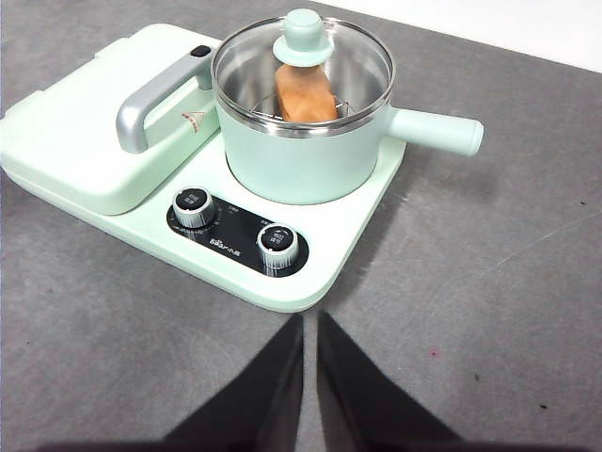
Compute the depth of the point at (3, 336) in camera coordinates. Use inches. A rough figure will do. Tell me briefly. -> Estimated at 14 inches.
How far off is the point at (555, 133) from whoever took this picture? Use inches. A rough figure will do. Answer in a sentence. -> The depth is 22 inches.
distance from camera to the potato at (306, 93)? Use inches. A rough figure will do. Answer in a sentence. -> It's about 14 inches away.
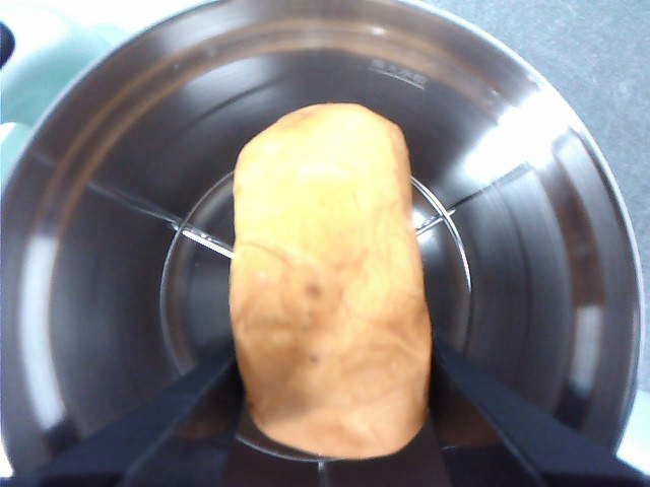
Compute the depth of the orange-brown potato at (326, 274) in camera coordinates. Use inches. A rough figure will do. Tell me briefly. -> Estimated at 4 inches.
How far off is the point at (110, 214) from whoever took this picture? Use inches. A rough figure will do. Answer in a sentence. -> The depth is 5 inches.
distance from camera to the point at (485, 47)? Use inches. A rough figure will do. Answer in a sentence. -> It's about 5 inches away.
